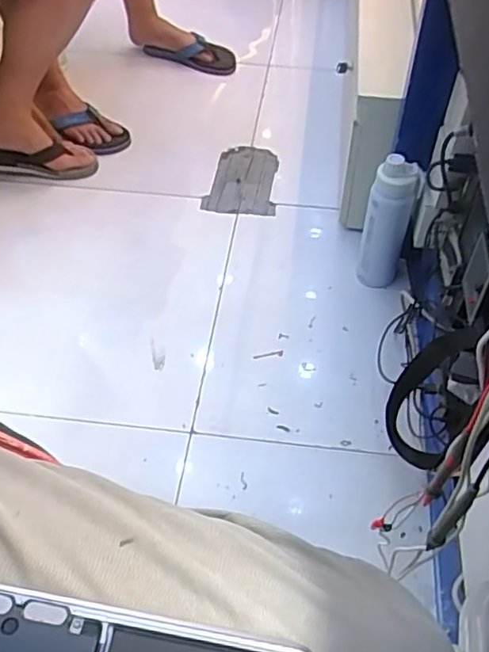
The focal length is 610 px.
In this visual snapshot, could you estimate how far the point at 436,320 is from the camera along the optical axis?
100.0cm

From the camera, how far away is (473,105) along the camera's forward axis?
1.033m

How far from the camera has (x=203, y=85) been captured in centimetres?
189.8

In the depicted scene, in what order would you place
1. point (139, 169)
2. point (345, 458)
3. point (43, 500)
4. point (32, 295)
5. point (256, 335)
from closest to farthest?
point (43, 500), point (345, 458), point (256, 335), point (32, 295), point (139, 169)

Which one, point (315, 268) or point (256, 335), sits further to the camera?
point (315, 268)

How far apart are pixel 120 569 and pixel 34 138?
1.370m

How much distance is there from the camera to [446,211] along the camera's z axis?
1041 mm

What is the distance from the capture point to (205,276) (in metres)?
1.322

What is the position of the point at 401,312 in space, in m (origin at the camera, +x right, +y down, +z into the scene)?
(0.293, -0.025, 1.129)

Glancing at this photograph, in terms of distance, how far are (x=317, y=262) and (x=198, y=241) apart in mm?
271

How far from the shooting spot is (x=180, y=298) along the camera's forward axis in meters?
1.327

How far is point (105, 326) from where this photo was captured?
1.343 metres

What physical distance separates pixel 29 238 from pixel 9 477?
44.69 inches

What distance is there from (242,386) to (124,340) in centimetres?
36.5

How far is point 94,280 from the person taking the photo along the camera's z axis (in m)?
1.332

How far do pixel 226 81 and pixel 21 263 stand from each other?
35.87 inches

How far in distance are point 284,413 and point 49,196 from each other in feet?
2.523

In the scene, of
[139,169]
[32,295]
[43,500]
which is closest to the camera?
[43,500]

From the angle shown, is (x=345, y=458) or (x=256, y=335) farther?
(x=256, y=335)

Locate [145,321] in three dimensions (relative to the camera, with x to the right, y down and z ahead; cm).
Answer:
(-21.7, -1.0, 133.7)

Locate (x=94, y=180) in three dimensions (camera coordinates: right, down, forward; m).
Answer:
(-0.376, -0.366, 1.548)

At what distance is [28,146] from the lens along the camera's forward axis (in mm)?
1444

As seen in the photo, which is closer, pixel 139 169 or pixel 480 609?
pixel 480 609
